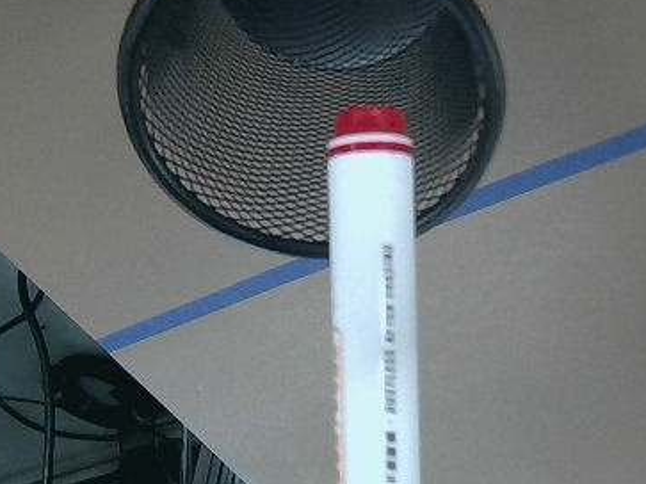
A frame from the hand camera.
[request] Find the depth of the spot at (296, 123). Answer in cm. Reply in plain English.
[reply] The estimated depth of the spot at (296, 123) from the camera is 27.7 centimetres.
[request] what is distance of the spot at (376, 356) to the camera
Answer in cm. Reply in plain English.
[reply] The spot at (376, 356) appears at a camera distance of 13.2 centimetres.
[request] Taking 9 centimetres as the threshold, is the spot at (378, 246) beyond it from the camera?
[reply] Yep
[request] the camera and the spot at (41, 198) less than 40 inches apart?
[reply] Yep
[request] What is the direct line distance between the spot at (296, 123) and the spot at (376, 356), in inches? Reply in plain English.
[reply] The distance separating the spot at (296, 123) and the spot at (376, 356) is roughly 6.2 inches.
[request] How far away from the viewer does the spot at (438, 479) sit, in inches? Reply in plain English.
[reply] In camera coordinates, the spot at (438, 479) has a depth of 18.9 inches.
